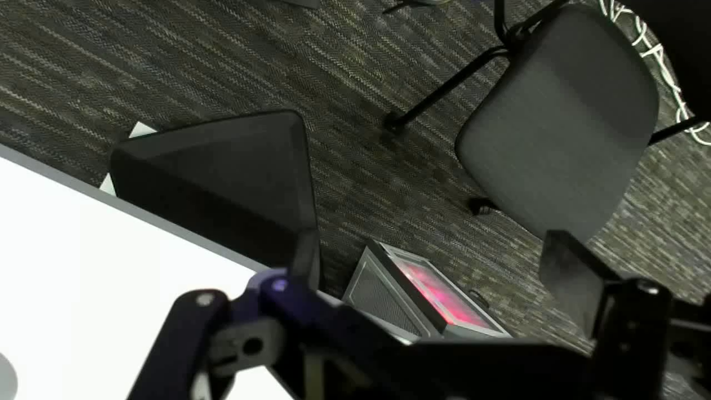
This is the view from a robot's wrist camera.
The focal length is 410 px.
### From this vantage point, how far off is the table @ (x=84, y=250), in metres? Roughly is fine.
Close to 0.38 m.

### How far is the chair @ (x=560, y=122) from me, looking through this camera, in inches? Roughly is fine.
Around 34 in.

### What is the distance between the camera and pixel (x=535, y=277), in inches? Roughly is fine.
Roughly 64 in from the viewpoint.

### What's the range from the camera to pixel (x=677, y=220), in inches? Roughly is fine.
It's about 69 in away.

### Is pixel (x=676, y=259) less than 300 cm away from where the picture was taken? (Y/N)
Y

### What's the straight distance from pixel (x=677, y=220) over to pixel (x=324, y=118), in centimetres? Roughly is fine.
Straight line: 160 cm.

